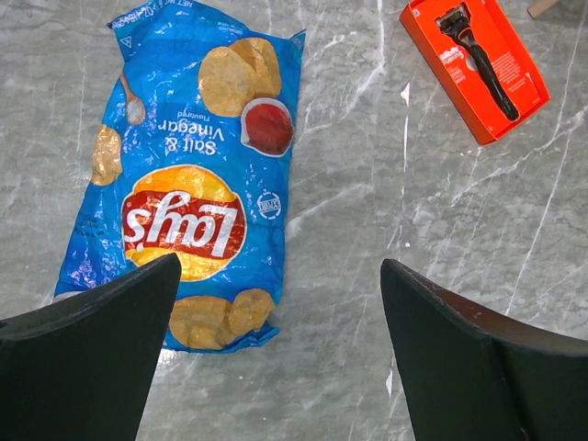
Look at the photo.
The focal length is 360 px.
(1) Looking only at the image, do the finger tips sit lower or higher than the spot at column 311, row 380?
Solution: Higher.
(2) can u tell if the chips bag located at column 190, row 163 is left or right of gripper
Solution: Left.
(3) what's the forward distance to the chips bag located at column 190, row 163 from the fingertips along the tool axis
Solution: 14.3 centimetres.
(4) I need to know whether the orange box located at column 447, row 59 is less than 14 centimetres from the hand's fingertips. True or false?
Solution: False.
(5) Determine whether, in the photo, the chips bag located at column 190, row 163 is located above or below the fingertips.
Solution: Above.
